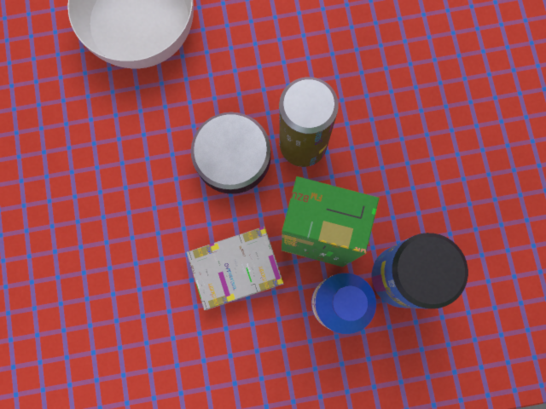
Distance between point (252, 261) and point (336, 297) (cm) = 12.8 centimeters
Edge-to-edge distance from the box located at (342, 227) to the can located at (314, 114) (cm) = 4.9 centimeters
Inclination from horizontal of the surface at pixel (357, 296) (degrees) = 0°
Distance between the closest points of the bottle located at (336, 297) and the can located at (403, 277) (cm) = 1.4 centimeters
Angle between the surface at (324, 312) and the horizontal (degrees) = 56°
